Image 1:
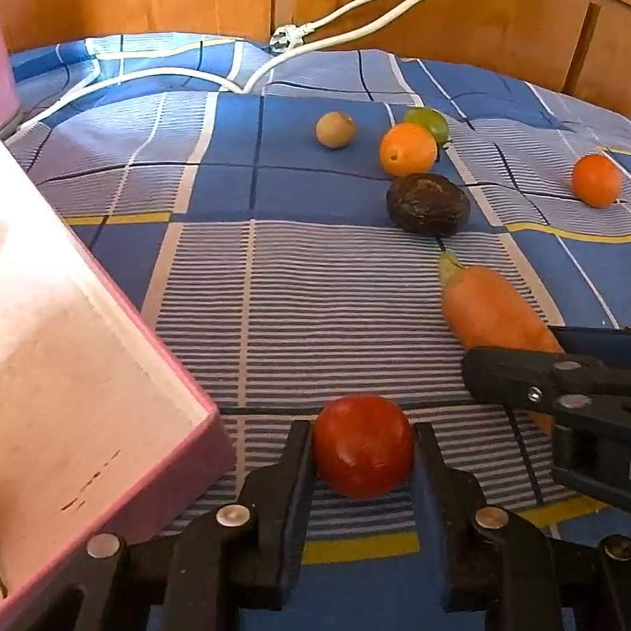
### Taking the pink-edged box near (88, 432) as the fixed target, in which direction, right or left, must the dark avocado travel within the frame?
Left

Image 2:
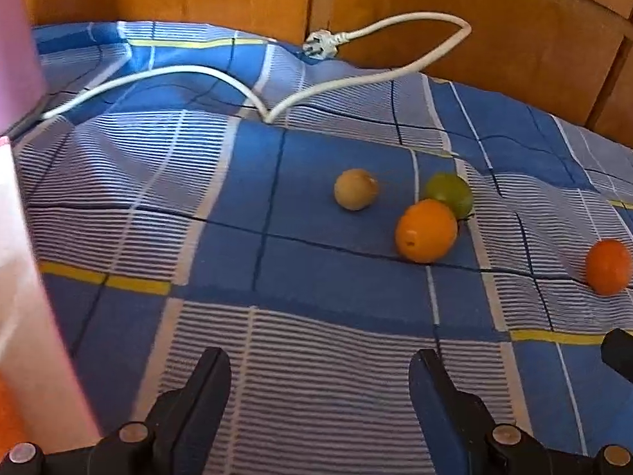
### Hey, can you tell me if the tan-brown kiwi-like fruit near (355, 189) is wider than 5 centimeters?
No

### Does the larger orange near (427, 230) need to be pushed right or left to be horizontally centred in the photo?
Left

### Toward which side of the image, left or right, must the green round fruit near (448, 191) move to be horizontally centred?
Left

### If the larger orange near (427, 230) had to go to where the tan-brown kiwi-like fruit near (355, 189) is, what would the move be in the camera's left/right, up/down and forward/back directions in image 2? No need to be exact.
4 centimeters to the left, 3 centimeters up, 2 centimeters forward

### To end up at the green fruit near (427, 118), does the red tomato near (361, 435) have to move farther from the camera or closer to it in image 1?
Farther

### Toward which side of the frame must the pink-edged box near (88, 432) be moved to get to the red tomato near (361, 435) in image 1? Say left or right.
Right

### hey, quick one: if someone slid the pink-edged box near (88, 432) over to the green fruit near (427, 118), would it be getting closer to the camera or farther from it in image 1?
Farther

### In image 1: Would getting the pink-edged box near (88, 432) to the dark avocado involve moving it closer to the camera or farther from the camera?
Farther

